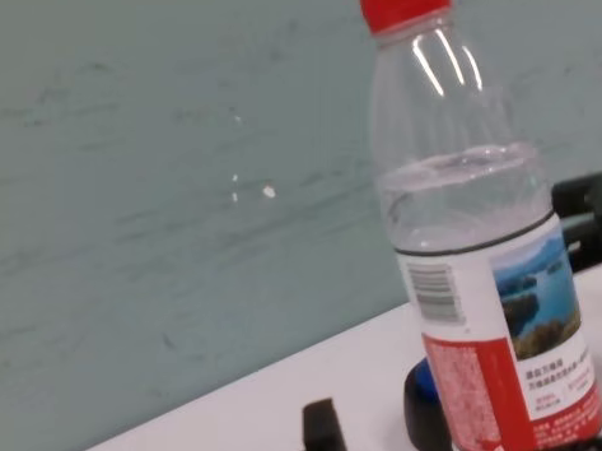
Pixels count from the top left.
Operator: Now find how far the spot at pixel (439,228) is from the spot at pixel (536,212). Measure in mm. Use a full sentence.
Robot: As the crow flies, the spot at pixel (536,212) to the spot at pixel (439,228) is 36 millimetres.
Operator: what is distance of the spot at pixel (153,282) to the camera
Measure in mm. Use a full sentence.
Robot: The depth of the spot at pixel (153,282) is 541 millimetres.
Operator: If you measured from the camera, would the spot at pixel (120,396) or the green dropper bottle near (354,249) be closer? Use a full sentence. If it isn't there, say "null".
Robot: null
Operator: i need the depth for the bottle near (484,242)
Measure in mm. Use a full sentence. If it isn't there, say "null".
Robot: From where the picture was taken, the bottle near (484,242) is about 276 millimetres away.
